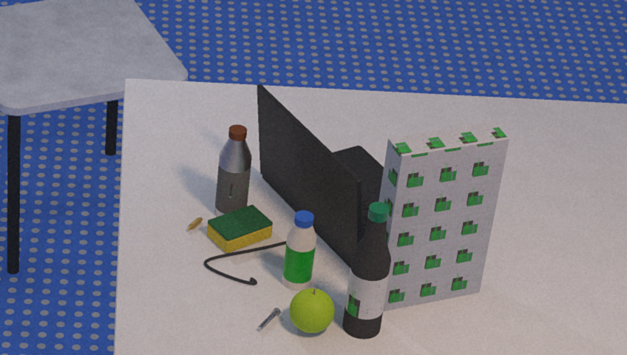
If I'm looking through this camera, how far away is the box at pixel (x=440, y=211)?
A: 11.35 m B: 5.64 m C: 2.80 m D: 22.85 m
C
distance from camera to the sponge at pixel (x=239, y=228)?
A: 1.64 m B: 2.96 m C: 9.67 m D: 5.35 m
B
Do you know how wide the bottle at pixel (x=299, y=252) is?
A: 0.03 m B: 0.05 m
B
Quick question, how long is the sponge at pixel (x=239, y=228)?
A: 0.10 m B: 0.03 m C: 0.06 m
A
What's the spatial distance between the sponge at pixel (x=239, y=228) and the bottle at pixel (x=299, y=252)?
A: 0.49 m B: 0.28 m C: 0.15 m
C
